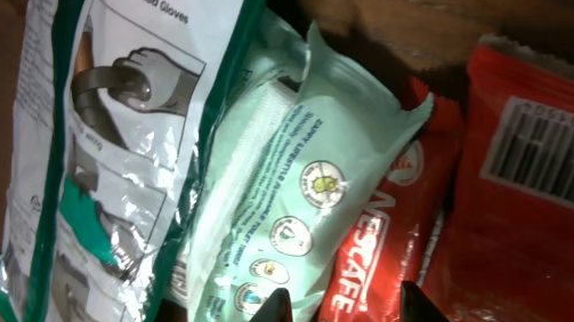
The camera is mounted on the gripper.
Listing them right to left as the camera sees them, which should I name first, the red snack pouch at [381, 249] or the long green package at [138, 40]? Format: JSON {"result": "the red snack pouch"}
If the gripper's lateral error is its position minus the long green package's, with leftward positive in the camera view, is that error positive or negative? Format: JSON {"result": "negative"}
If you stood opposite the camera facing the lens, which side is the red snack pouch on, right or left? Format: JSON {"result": "left"}
